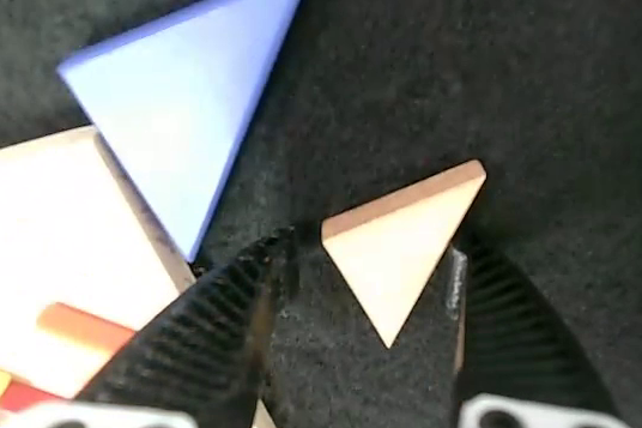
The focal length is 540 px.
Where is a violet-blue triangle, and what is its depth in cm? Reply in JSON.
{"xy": [188, 90], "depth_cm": 9.8}
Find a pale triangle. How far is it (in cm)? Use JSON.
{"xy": [397, 245], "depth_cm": 11.6}
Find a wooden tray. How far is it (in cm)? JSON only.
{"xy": [30, 216], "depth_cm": 12.0}
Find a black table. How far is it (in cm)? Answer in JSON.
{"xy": [581, 36], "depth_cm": 9.9}
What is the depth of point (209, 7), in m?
0.09
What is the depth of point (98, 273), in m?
0.13
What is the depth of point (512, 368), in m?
0.09
